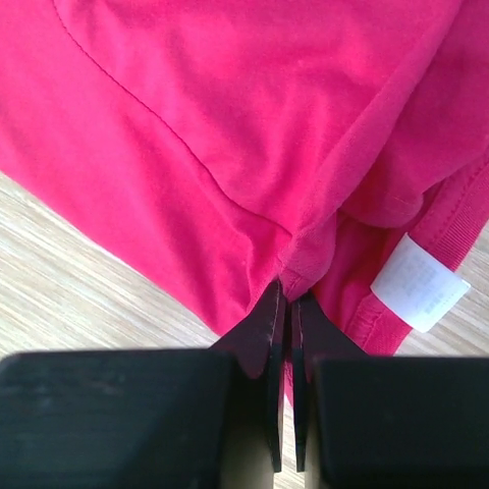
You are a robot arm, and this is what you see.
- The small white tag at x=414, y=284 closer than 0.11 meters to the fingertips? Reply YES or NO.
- YES.
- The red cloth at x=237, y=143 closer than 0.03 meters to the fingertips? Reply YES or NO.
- NO.
